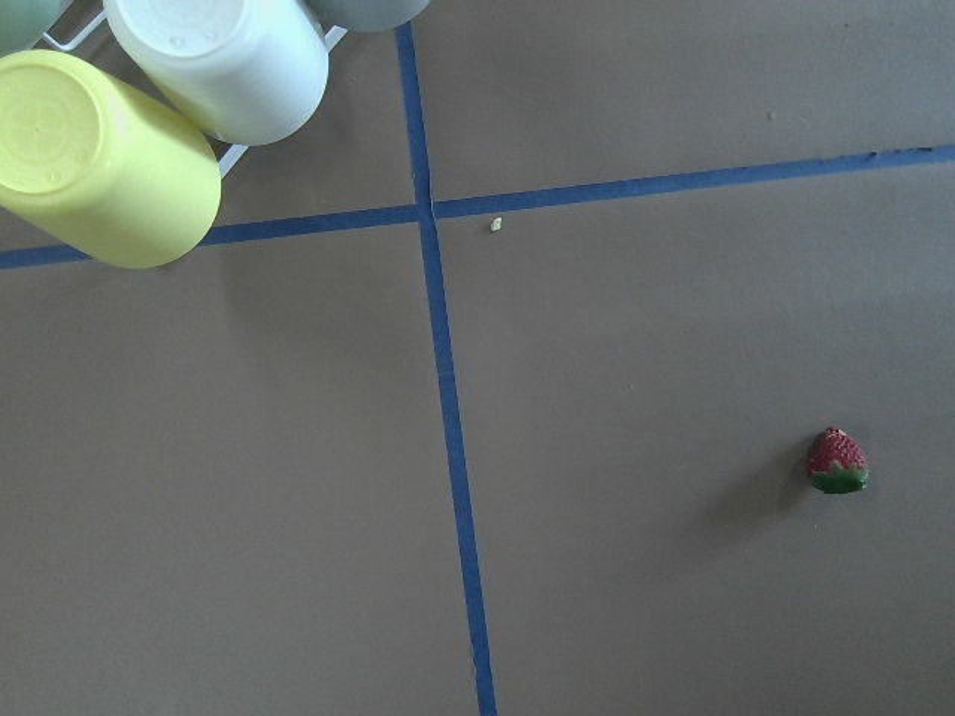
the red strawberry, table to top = 3.0 cm
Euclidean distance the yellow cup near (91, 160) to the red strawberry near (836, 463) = 37.4 cm
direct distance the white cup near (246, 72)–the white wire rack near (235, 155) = 14.5 cm
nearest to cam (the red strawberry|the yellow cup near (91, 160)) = The yellow cup
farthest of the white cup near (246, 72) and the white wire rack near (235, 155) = The white wire rack
